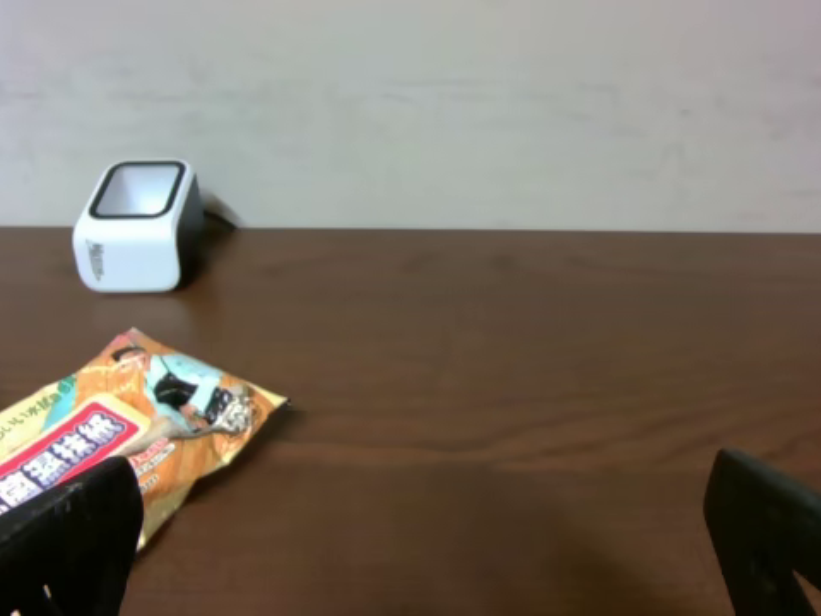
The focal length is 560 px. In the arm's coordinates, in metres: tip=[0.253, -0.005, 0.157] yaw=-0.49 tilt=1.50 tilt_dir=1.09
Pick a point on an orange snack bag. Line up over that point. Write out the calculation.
Orange snack bag: pixel (62, 454)
Going straight down, the gripper lands: below the image
Error right in the image ≈ -0.180 m
Error up in the image ≈ 0.138 m
Image right, in the arm's axes = (cos(yaw), sin(yaw)) = (cos(-0.49), sin(-0.49)) = (0.882, -0.471)
Image up, in the arm's axes = (-sin(yaw), cos(yaw)) = (0.471, 0.882)
Move = error right × image right + error up × image up = -0.180 × (0.882, -0.471) + 0.138 × (0.471, 0.882) = (-0.094, 0.206) m
Target = tip + move = (0.253, -0.005) + (-0.094, 0.206) = (0.159, 0.201) m
Distance to move = √((-0.094)² + 0.206²) = 0.226 m
Lined up before the move (within 0.02 m)? 0.226 ≥ 0.02, so no
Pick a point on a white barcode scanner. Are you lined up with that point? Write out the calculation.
White barcode scanner: pixel (135, 223)
Going straight down, the gripper lands: below the image
Error right in the image ≈ -0.236 m
Error up in the image ≈ 0.364 m
Image right, in the arm's axes = (cos(yaw), sin(yaw)) = (cos(-0.49), sin(-0.49)) = (0.882, -0.471)
Image up, in the arm's axes = (-sin(yaw), cos(yaw)) = (0.471, 0.882)
Move = error right × image right + error up × image up = -0.236 × (0.882, -0.471) + 0.364 × (0.471, 0.882) = (-0.037, 0.432) m
Target = tip + move = (0.253, -0.005) + (-0.037, 0.432) = (0.216, 0.427) m
Distance to move = √((-0.037)² + 0.432²) = 0.434 m
Lined up (within 0.02 m)? 0.434 ≥ 0.02, so no
